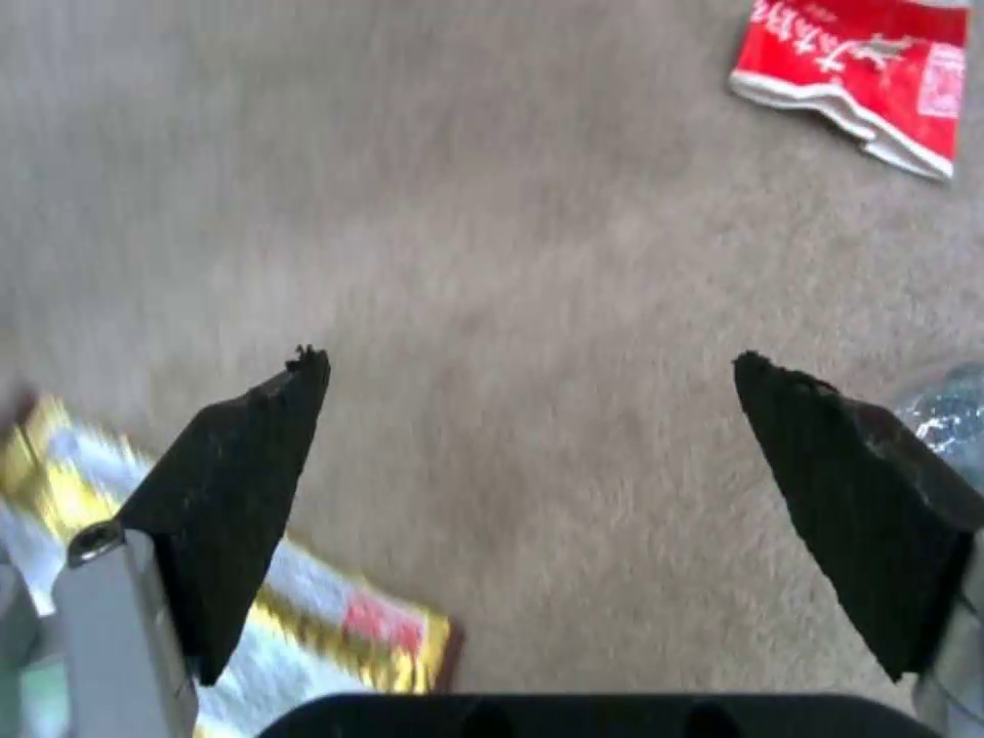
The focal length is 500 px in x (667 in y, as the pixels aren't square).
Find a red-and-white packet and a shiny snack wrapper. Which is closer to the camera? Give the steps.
Red-and-white packet: pixel (861, 72), depth ≈ 34.1 cm
Shiny snack wrapper: pixel (306, 626), depth ≈ 19.7 cm
Comparison: 19.7 < 34.1
Closer to the camera: shiny snack wrapper
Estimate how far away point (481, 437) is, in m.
0.244
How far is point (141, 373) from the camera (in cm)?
22.7
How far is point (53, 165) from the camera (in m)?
0.248
